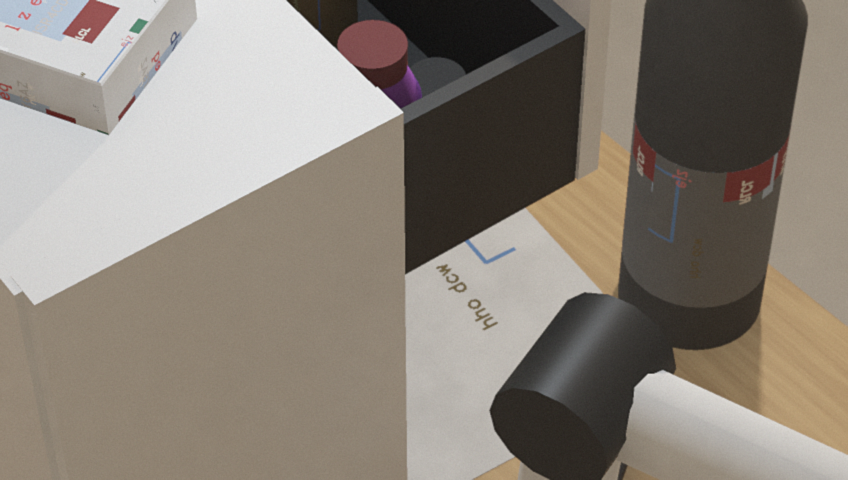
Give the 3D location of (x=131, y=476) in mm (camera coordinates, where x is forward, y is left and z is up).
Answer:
(959, 121, -98)

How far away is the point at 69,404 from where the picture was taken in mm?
903

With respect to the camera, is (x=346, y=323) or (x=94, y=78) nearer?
(x=94, y=78)

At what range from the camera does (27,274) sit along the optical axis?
86.2 centimetres

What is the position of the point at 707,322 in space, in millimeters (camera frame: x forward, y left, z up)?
(1376, -168, -49)

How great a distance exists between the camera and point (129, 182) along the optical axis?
894 millimetres

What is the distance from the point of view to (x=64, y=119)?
91.4 centimetres

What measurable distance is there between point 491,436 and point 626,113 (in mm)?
1214

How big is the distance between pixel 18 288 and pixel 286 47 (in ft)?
0.522

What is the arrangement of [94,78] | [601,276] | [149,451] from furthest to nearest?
[601,276]
[149,451]
[94,78]

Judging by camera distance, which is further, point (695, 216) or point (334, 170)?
point (695, 216)

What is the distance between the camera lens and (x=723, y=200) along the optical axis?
129.6 centimetres

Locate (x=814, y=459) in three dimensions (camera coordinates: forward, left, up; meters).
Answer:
(0.920, -0.155, -0.087)

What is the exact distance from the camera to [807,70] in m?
2.570

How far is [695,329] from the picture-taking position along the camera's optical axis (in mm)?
1380

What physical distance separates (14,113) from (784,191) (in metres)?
1.623

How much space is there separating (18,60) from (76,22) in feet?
0.094

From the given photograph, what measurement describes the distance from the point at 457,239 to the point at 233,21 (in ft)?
0.536

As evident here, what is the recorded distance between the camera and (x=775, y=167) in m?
1.298

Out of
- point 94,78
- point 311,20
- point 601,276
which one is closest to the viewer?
point 94,78

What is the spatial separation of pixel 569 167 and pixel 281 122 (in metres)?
0.202

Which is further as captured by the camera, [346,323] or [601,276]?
[601,276]

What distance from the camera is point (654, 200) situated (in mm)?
1316
